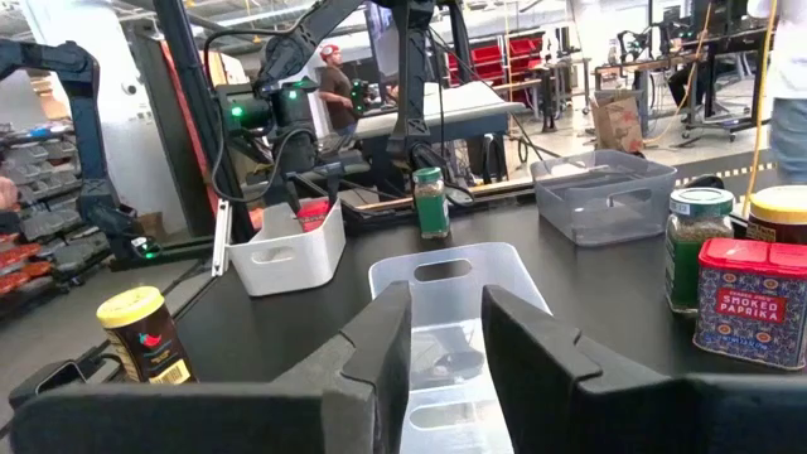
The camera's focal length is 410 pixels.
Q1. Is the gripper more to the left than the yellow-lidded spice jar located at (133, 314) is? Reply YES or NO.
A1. NO

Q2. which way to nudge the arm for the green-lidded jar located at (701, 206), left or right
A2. right

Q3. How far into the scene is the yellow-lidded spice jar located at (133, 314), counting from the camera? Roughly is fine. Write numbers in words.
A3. three hundred forty-three millimetres

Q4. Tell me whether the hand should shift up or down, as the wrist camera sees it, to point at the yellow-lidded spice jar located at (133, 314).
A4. down

